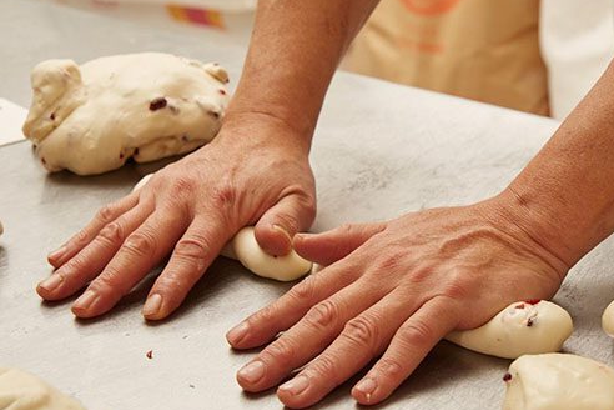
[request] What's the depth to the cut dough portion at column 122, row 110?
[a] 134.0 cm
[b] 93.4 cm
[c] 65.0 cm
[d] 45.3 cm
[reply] [a]
